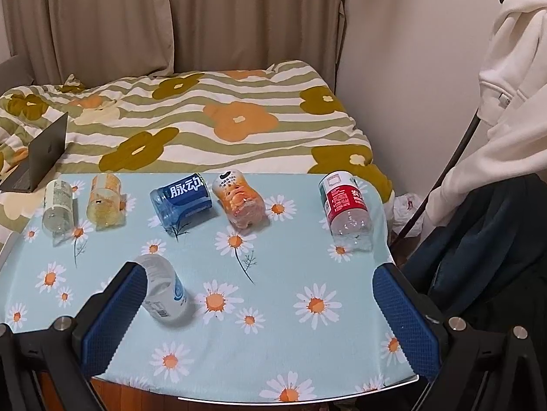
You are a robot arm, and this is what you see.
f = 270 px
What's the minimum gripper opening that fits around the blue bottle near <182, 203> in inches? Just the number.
2.3
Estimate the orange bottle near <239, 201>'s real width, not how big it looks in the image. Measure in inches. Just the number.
2.2
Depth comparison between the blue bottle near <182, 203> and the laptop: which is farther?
laptop
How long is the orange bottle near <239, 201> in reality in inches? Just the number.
3.8
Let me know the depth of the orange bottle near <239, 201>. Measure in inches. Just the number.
15.3
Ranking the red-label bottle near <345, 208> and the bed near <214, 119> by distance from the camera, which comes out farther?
bed
